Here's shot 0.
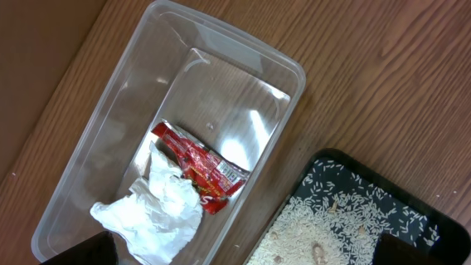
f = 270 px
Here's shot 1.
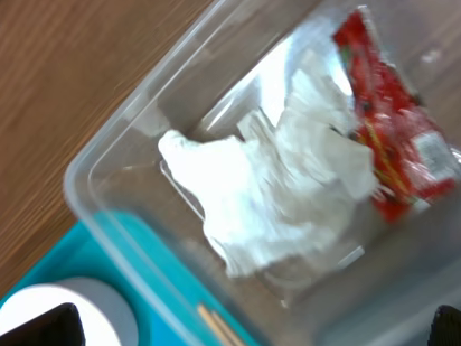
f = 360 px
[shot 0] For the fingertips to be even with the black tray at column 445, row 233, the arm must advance 0.170 m.
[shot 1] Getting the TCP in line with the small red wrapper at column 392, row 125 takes 0.089 m to the right and 0.011 m up.
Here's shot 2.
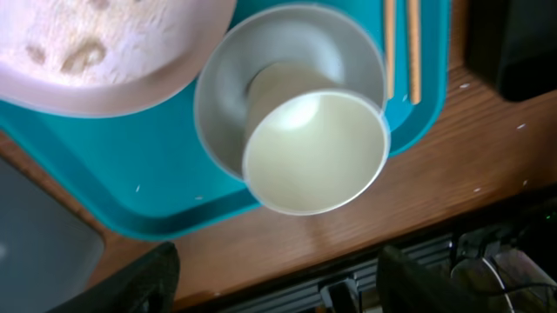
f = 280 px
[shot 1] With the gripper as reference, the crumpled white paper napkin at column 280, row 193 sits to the right.
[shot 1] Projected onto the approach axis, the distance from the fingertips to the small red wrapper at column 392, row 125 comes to 0.162 m.
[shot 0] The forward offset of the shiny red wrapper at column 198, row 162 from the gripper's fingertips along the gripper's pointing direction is 0.232 m.
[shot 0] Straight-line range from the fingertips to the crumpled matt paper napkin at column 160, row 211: 0.277 m.
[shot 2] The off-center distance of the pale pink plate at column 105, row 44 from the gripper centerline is 0.105 m to the left.
